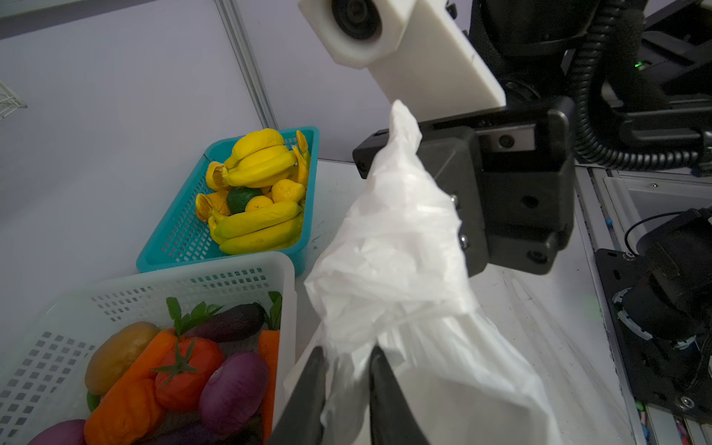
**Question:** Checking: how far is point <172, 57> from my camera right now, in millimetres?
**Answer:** about 476 millimetres

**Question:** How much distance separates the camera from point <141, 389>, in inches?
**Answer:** about 11.3 inches

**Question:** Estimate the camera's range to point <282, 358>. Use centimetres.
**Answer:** about 25.1 centimetres

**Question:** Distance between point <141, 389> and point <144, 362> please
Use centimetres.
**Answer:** about 4.0 centimetres

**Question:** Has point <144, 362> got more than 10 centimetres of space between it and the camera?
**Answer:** yes

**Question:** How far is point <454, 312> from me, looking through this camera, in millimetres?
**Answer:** about 74 millimetres

